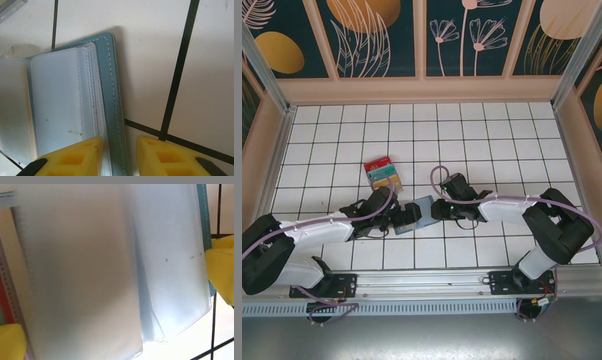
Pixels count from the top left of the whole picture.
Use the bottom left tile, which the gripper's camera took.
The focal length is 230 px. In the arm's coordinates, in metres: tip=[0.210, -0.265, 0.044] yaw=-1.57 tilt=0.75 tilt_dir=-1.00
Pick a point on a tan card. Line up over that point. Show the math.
Tan card: pixel (6, 246)
Spot straight below the gripper: (107, 321)
Gap right in the picture ~ -0.041 m
Gap up in the picture ~ 0.037 m
Picture right, in the arm's axes = (cos(yaw), sin(yaw)) = (cos(-1.57), sin(-1.57)) = (0.001, -1.000)
Picture up, in the arm's axes = (-sin(yaw), cos(yaw)) = (1.000, 0.001)
Move = gap right * picture right + gap up * picture up = -0.041 * (0.001, -1.000) + 0.037 * (1.000, 0.001) = (0.037, 0.041) m
New position = tip + move = (0.210, -0.265) + (0.037, 0.041) = (0.247, -0.224) m
Length of the move = sqrt(0.037**2 + 0.041**2) = 0.055 m
Lined up before the move (within 0.02 m)? 0.055 >= 0.02, so no
